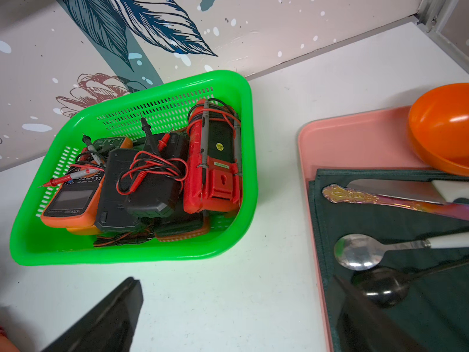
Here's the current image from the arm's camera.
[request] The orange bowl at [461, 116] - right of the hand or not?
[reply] yes
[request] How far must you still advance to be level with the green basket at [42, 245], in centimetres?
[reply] 15.8 centimetres
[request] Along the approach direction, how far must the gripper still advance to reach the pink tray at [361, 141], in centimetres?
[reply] 23.0 centimetres
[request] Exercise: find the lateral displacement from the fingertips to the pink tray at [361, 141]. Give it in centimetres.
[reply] 19.5 centimetres to the right
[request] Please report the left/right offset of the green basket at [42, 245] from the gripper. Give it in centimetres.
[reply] 29.1 centimetres to the left
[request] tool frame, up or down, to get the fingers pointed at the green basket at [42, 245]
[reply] down
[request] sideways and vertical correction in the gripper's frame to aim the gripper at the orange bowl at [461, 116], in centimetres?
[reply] 27.9 centimetres to the right / 3.9 centimetres up
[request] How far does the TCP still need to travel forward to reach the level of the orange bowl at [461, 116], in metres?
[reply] 0.186 metres
